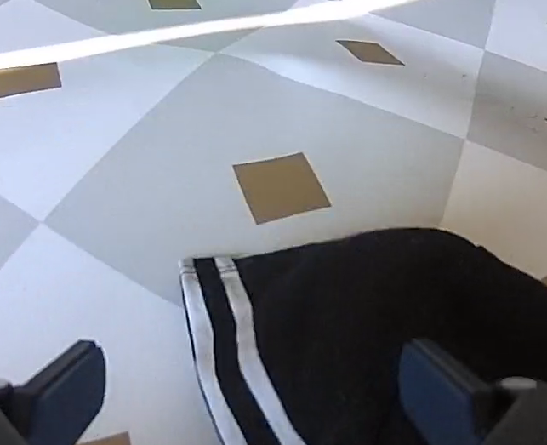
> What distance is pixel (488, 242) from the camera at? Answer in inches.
Roughly 12.9 in.
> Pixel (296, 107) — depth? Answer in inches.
Depth: 15.1 in.
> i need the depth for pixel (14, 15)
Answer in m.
0.420 m, roughly.
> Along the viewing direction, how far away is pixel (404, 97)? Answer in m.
Roughly 0.411 m.
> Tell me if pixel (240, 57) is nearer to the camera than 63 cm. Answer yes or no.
Yes
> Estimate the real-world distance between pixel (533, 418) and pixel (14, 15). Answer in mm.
Estimated: 443 mm.
